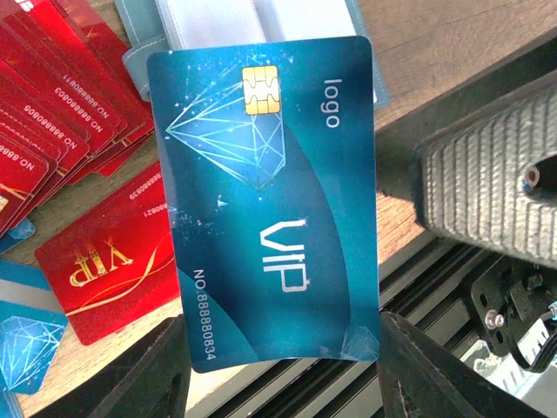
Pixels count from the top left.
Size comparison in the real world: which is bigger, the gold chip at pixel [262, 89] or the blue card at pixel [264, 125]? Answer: blue card
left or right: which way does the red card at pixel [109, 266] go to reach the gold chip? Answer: right
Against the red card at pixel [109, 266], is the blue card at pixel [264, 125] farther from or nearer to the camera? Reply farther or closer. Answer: closer
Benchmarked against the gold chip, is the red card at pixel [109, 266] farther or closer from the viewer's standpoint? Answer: farther
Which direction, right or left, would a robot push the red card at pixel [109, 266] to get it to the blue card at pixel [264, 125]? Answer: right
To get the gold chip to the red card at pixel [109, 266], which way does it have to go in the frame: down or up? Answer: down
